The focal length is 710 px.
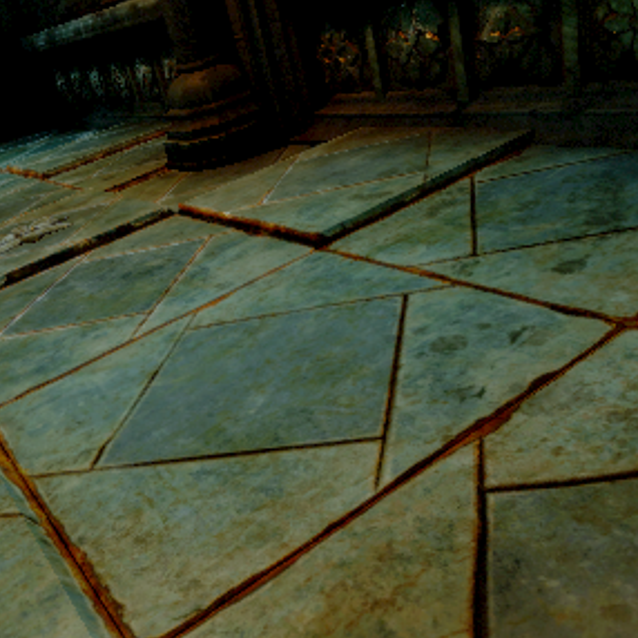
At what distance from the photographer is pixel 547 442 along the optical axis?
109 cm

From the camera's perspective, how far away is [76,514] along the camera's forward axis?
1.15 meters

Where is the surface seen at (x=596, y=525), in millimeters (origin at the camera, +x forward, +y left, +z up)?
(930, -341, -261)

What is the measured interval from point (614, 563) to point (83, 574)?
2.35 ft

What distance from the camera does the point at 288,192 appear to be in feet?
8.15

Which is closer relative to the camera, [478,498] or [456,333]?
[478,498]

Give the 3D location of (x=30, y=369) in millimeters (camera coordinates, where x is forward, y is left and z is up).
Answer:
(1725, 733, -129)

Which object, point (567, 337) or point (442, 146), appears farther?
point (442, 146)

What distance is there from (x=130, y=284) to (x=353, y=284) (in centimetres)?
75

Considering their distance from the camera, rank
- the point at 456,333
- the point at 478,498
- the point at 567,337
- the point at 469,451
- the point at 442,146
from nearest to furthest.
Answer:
the point at 478,498, the point at 469,451, the point at 567,337, the point at 456,333, the point at 442,146

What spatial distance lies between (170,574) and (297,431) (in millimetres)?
350

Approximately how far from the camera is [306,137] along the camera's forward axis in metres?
3.41

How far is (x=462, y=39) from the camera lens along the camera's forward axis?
103 inches

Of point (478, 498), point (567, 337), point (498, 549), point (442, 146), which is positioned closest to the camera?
point (498, 549)

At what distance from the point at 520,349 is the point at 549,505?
41 centimetres

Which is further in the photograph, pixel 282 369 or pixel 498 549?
pixel 282 369

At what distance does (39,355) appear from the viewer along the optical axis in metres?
1.79

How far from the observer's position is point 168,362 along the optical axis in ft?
5.23

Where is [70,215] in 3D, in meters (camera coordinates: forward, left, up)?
(2.96, 1.07, 0.44)

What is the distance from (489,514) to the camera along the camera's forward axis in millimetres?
981

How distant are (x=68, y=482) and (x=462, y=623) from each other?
29.3 inches

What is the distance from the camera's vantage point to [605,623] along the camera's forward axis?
2.63 ft

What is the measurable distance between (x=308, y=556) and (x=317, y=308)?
787 millimetres
